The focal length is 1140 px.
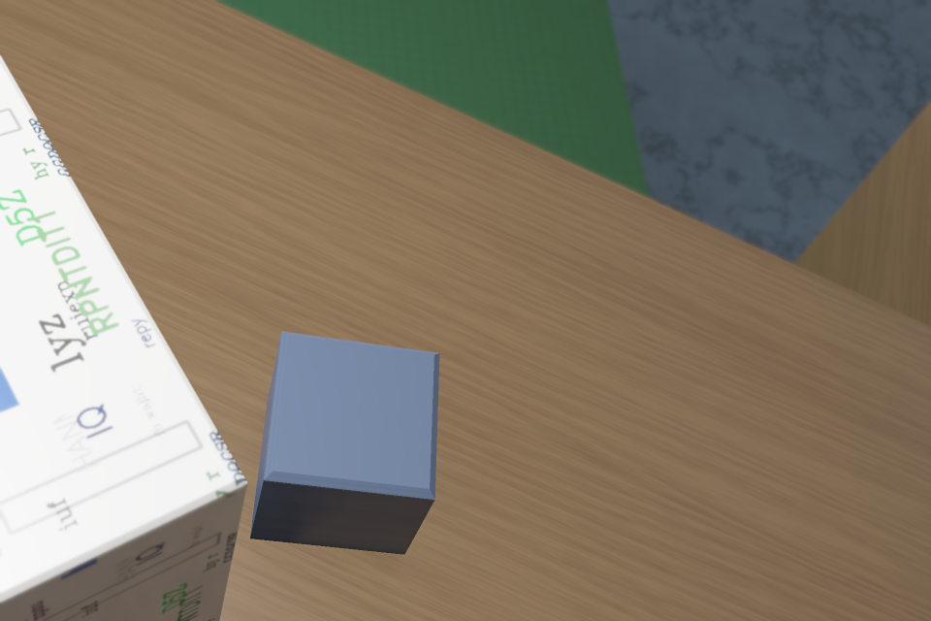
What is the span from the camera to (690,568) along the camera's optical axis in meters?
0.24

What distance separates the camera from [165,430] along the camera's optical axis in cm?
14.5

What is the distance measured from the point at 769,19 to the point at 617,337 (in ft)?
7.45

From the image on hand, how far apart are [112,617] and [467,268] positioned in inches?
5.16

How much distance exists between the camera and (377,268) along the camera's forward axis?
0.26 m

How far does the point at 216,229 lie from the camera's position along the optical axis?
0.840 ft

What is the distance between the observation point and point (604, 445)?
0.821ft

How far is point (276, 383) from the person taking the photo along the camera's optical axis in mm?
206

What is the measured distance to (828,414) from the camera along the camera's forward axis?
0.27 m

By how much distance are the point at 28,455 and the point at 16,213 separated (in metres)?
0.04

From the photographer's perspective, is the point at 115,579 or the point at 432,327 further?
the point at 432,327

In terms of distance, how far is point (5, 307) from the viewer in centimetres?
14.9

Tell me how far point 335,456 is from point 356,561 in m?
0.03

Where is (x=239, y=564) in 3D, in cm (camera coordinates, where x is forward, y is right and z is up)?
(21.7, -4.3, -4.8)

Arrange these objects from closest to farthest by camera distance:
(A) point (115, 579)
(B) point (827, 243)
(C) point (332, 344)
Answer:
1. (A) point (115, 579)
2. (C) point (332, 344)
3. (B) point (827, 243)

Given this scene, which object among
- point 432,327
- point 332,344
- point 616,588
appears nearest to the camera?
point 332,344

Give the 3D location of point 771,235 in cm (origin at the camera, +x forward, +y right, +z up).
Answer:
(204.4, 54.7, 13.4)

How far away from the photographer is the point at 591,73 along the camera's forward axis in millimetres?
1226

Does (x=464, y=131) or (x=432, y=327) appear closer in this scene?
(x=432, y=327)

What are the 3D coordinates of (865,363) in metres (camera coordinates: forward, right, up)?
(0.281, 0.098, -0.013)

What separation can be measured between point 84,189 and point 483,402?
10.0cm

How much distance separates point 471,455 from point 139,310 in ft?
0.34

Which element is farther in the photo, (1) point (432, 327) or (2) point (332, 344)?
(1) point (432, 327)
